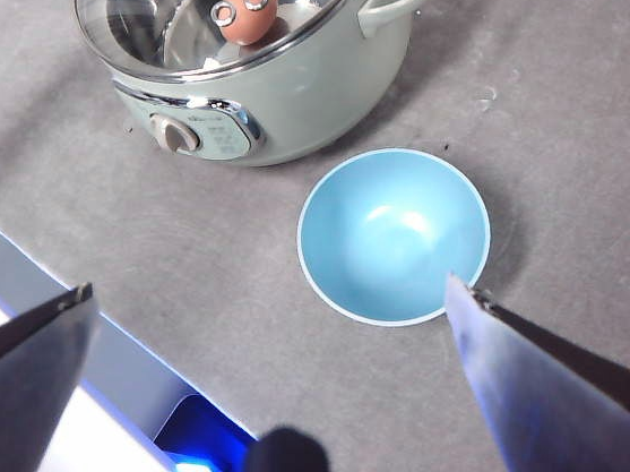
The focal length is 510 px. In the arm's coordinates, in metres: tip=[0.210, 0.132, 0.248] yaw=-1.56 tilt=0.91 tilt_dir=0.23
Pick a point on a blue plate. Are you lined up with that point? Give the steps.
Blue plate: at (395, 220)
Spot straight below the gripper: (371, 410)
Error right in the image ≈ 0.029 m
Error up in the image ≈ 0.127 m
Image right, in the arm's axes = (cos(yaw), sin(yaw)) = (cos(-1.56), sin(-1.56)) = (0.011, -1.000)
Image up, in the arm's axes = (-sin(yaw), cos(yaw)) = (1.000, 0.011)
Move = error right × image right + error up × image up = 0.029 × (0.011, -1.000) + 0.127 × (1.000, 0.011) = (0.127, -0.028) m
Target = tip + move = (0.210, 0.132) + (0.127, -0.028) = (0.337, 0.104) m
Length of the move = √(0.127² + (-0.028)²) = 0.130 m
Lined up (within 0.02 m)? 0.130 ≥ 0.02, so no
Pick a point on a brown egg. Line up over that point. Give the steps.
Brown egg: at (243, 25)
Spot straight below the gripper: (371, 410)
Error right in the image ≈ -0.072 m
Error up in the image ≈ 0.282 m
Image right, in the arm's axes = (cos(yaw), sin(yaw)) = (cos(-1.56), sin(-1.56)) = (0.011, -1.000)
Image up, in the arm's axes = (-sin(yaw), cos(yaw)) = (1.000, 0.011)
Move = error right × image right + error up × image up = -0.072 × (0.011, -1.000) + 0.282 × (1.000, 0.011) = (0.281, 0.075) m
Target = tip + move = (0.210, 0.132) + (0.281, 0.075) = (0.491, 0.207) m
Length of the move = √(0.281² + 0.075²) = 0.291 m
Lined up already (within 0.02 m)? 0.291 ≥ 0.02, so no
